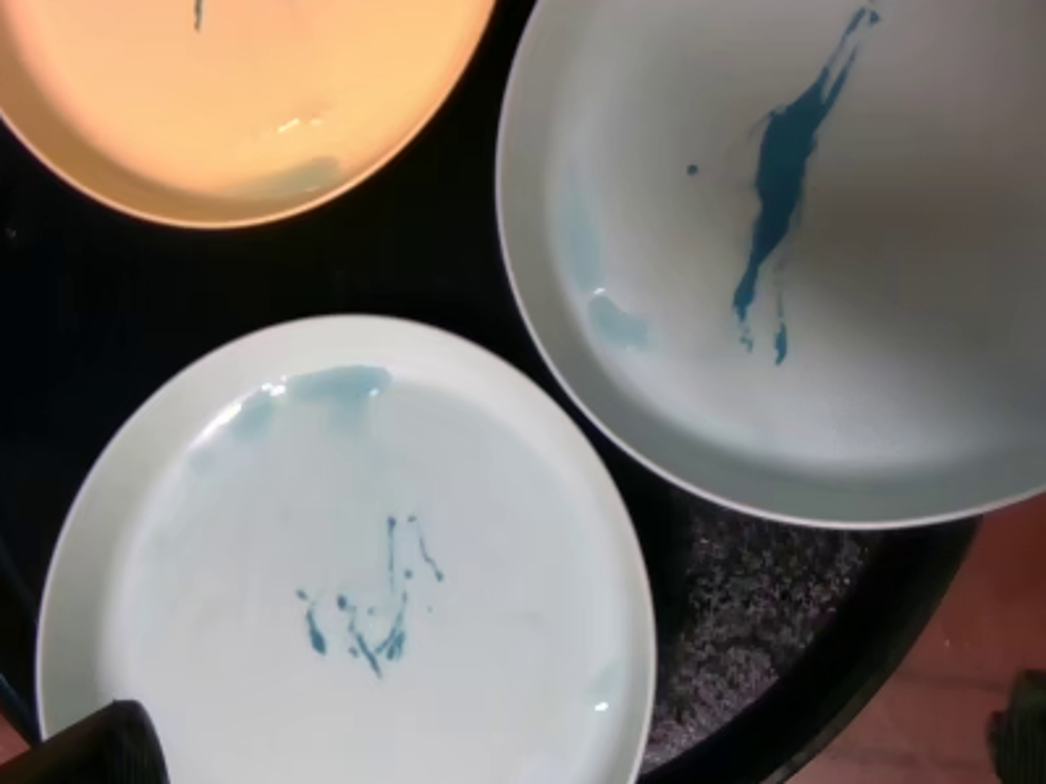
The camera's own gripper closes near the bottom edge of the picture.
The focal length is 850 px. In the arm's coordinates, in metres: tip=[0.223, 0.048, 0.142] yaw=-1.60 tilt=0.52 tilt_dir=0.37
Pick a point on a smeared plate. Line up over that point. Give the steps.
Smeared plate: pixel (344, 580)
Spot straight below the gripper: (673, 592)
Error right in the picture ≈ -0.095 m
Error up in the picture ≈ 0.001 m
Picture right, in the arm's axes = (cos(yaw), sin(yaw)) = (cos(-1.60), sin(-1.60)) = (-0.029, -1.000)
Picture up, in the arm's axes = (-sin(yaw), cos(yaw)) = (1.000, -0.029)
Move = error right × picture right + error up × picture up = -0.095 × (-0.029, -1.000) + 0.001 × (1.000, -0.029) = (0.004, 0.095) m
Goal = tip + move = (0.223, 0.048) + (0.004, 0.095) = (0.227, 0.143) m
Length of the move = √(0.004² + 0.095²) = 0.095 m
Lined up before moving (within 0.02 m)? 0.095 ≥ 0.02, so no
